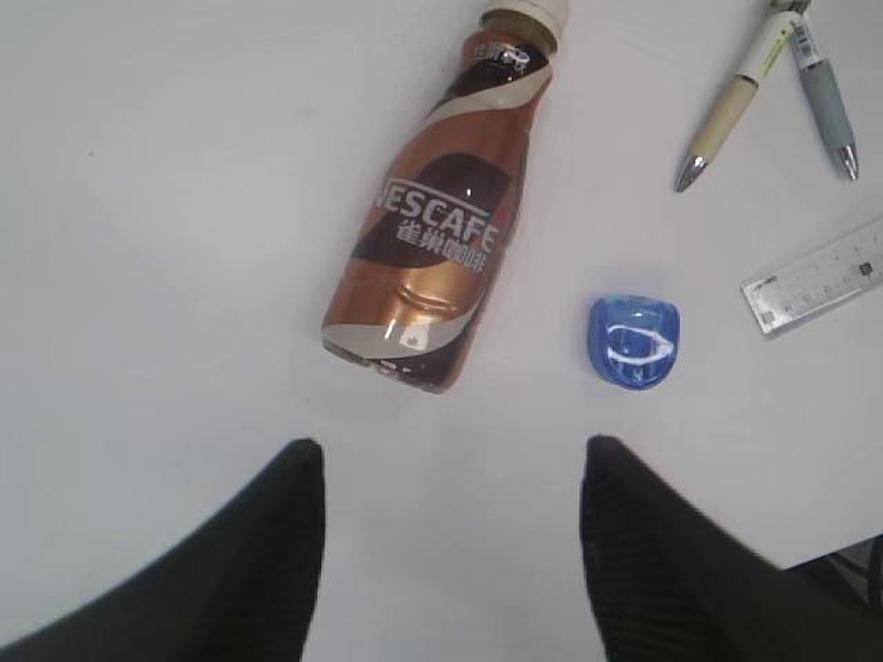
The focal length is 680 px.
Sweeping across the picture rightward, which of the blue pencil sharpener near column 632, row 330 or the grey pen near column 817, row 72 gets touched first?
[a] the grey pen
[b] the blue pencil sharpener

[b]

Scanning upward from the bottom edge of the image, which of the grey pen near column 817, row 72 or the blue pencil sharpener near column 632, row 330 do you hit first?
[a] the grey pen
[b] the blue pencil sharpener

[b]

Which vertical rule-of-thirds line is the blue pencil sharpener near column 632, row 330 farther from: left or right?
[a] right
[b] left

[b]

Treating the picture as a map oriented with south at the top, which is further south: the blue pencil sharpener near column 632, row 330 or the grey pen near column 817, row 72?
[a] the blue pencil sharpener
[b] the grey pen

[b]

